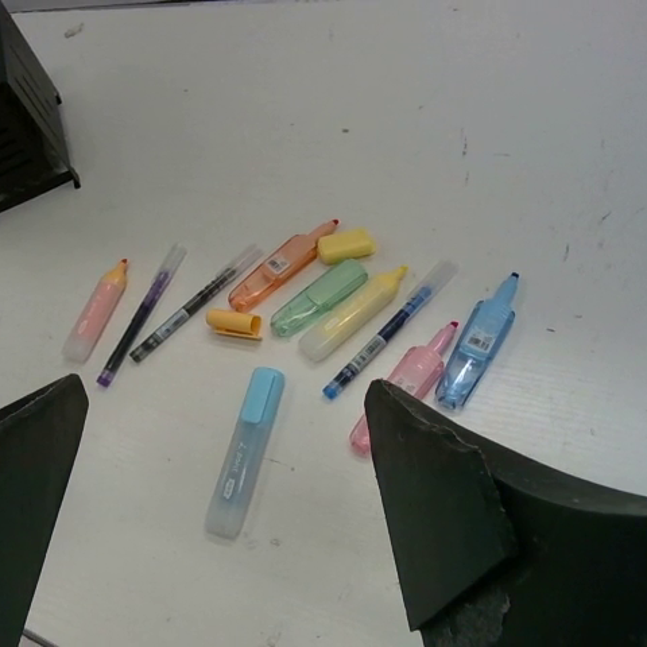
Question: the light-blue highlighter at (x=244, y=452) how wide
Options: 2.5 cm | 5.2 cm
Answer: 2.5 cm

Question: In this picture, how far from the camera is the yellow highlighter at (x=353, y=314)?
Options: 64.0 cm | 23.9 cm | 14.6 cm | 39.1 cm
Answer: 39.1 cm

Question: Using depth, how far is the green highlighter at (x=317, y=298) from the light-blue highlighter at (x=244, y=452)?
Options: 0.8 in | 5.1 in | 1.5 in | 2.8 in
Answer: 5.1 in

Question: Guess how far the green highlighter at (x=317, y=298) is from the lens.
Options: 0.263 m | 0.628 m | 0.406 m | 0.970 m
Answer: 0.406 m

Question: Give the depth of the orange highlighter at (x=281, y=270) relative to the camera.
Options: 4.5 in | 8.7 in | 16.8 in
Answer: 16.8 in

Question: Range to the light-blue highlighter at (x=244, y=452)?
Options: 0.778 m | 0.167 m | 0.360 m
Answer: 0.360 m

